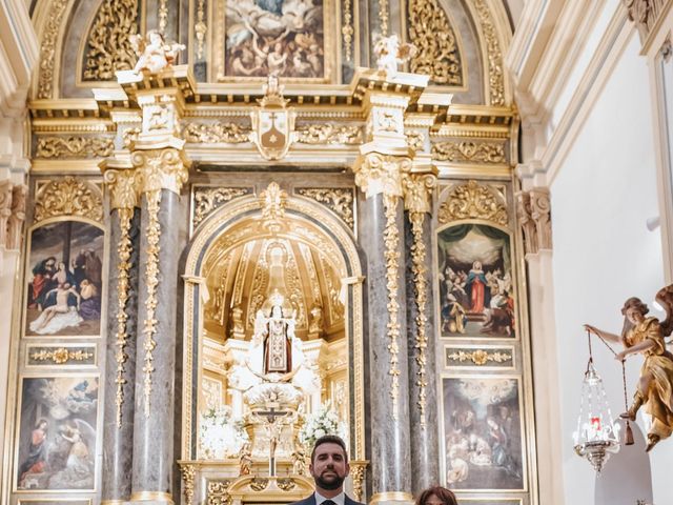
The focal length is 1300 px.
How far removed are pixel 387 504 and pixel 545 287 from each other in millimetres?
3806

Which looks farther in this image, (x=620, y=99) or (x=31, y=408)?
(x=31, y=408)

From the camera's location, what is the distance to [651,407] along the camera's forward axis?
37.1 feet

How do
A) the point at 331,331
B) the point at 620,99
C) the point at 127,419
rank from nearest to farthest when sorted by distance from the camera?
the point at 620,99
the point at 127,419
the point at 331,331

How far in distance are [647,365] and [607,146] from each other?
13.2 feet

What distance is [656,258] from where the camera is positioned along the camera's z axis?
1273cm

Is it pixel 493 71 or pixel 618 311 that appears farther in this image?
pixel 493 71

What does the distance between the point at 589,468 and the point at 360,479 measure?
3.38 metres

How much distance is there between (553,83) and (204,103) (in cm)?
493

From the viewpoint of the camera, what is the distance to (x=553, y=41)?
17.0 metres

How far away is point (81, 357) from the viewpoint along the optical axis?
17938mm

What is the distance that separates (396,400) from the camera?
56.6ft

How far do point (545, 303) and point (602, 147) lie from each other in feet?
12.0

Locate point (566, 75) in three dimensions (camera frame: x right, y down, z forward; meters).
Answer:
(2.99, -2.31, 16.89)

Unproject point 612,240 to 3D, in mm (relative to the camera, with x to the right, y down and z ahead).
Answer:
(3081, -135, 14477)

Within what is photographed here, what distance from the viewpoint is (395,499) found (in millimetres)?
16828

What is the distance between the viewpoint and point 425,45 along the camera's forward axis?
1969cm

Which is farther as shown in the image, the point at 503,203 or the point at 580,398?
the point at 503,203

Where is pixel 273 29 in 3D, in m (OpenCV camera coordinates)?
(-0.94, -3.35, 19.52)

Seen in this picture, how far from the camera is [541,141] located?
1864cm

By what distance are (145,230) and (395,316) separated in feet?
11.9

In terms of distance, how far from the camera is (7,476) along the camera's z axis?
17438 millimetres

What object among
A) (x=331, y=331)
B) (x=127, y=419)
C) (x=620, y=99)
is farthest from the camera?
(x=331, y=331)
